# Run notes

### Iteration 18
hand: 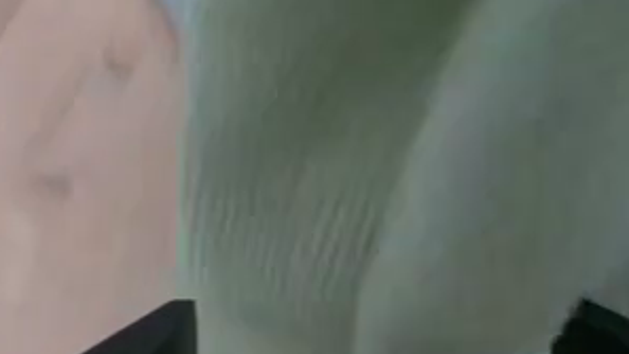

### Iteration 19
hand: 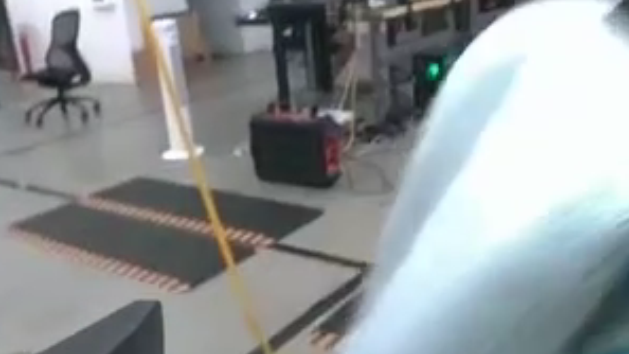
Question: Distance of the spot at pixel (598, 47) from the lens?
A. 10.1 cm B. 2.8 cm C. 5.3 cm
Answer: A. 10.1 cm

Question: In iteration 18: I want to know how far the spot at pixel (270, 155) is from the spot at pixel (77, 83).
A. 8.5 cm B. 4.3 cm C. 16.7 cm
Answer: C. 16.7 cm

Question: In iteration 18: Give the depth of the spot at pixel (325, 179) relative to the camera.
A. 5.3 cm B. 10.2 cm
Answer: B. 10.2 cm

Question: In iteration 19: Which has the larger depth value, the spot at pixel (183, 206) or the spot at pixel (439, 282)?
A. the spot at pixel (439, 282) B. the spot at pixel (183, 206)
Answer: B. the spot at pixel (183, 206)

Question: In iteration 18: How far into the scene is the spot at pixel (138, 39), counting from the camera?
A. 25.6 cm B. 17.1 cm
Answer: A. 25.6 cm

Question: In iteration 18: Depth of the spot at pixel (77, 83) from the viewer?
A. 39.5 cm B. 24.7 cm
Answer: B. 24.7 cm

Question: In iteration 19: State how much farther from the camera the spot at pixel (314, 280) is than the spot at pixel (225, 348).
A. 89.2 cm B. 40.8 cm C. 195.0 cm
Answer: B. 40.8 cm

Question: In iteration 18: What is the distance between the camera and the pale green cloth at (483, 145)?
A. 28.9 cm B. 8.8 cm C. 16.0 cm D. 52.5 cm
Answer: B. 8.8 cm

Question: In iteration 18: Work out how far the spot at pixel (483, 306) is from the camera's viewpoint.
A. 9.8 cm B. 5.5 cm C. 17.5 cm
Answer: A. 9.8 cm

